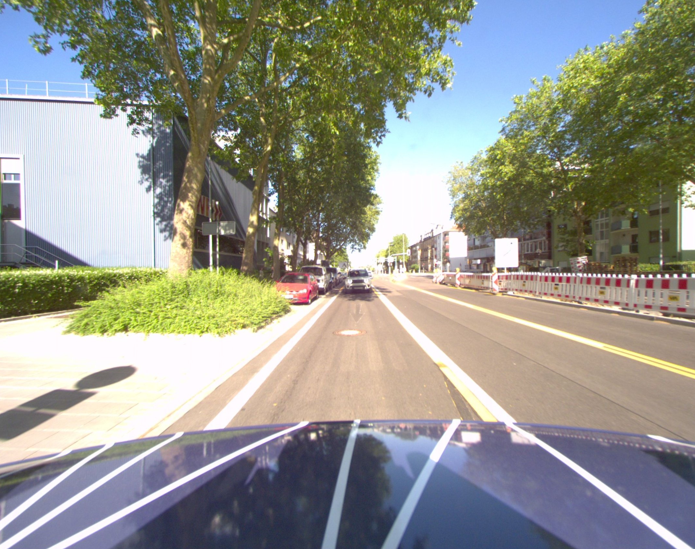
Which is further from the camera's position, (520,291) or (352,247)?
(352,247)

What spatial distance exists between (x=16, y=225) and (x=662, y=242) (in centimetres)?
5334

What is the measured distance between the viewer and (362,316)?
10.8 meters

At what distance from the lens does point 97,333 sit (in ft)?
21.6

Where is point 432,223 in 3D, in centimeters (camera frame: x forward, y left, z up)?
(2982, -868, 518)

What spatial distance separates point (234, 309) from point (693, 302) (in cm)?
2380

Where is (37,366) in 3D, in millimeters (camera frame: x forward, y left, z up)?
(5060, 5112, -1522)

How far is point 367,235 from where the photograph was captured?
53.3 m

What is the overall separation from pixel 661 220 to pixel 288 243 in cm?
5377

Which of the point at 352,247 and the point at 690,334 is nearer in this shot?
the point at 690,334

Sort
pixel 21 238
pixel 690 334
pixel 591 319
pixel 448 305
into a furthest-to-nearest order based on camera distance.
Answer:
pixel 21 238, pixel 448 305, pixel 591 319, pixel 690 334

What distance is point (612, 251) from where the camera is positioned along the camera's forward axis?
113 feet

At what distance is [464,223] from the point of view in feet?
171

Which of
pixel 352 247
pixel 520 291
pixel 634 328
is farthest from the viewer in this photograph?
pixel 352 247

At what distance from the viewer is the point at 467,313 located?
1049 cm

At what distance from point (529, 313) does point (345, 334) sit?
22.1ft

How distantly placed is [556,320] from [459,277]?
45.1 ft

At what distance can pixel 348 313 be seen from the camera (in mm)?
11531

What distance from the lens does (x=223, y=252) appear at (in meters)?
27.1

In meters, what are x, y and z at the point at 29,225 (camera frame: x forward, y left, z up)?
(19.31, 20.04, 3.12)

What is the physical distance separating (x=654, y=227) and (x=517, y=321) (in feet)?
112

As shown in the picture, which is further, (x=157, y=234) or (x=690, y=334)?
(x=157, y=234)

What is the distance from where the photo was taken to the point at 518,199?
30.7m
